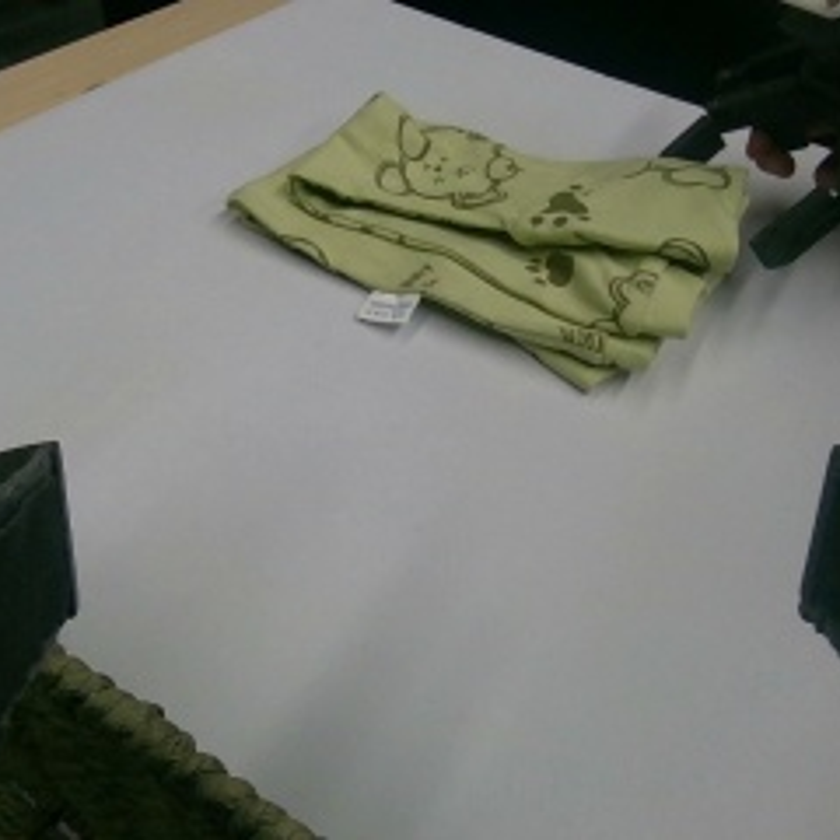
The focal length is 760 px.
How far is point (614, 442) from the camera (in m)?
0.326
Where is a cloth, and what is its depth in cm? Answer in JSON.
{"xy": [568, 253], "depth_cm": 37.5}
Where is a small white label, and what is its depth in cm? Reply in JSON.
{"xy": [390, 306], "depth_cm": 36.0}
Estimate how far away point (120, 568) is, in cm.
26.1
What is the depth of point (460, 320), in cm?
36.7
